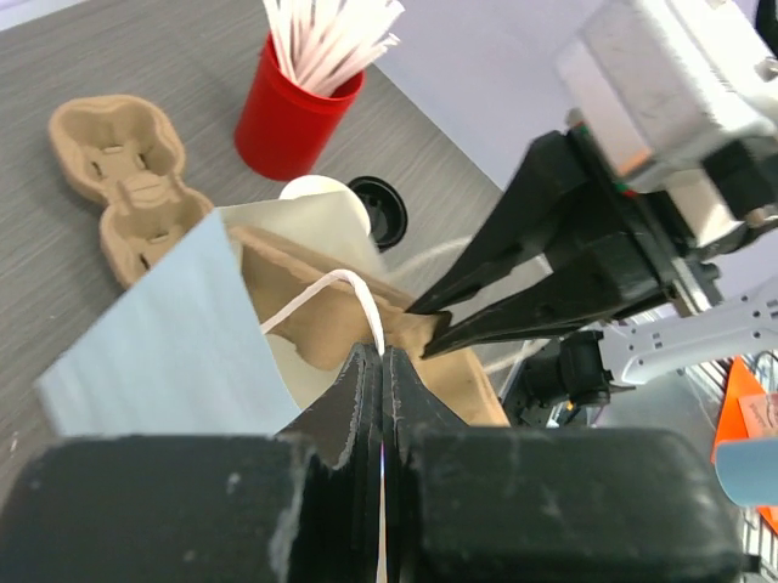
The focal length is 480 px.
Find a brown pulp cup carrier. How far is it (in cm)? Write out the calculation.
Pixel: (117, 146)
Endpoints: (90, 198), (184, 150)
Size in pixels = sqrt((184 - 90)^2 + (198 - 150)^2) = 106 px
Physical size: about 9.8 cm
Depth = focal length * physical size / size in pixels = 480 * 9.8 / 106 = 44.4 cm
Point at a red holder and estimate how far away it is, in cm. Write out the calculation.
Pixel: (287, 124)
Endpoints: (247, 98), (332, 131)
Size in pixels = sqrt((332 - 247)^2 + (131 - 98)^2) = 91 px
Physical size: about 9.9 cm
Depth = focal length * physical size / size in pixels = 480 * 9.9 / 91 = 52.2 cm
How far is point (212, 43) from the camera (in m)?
0.622
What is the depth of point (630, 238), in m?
0.151
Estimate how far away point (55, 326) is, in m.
0.429
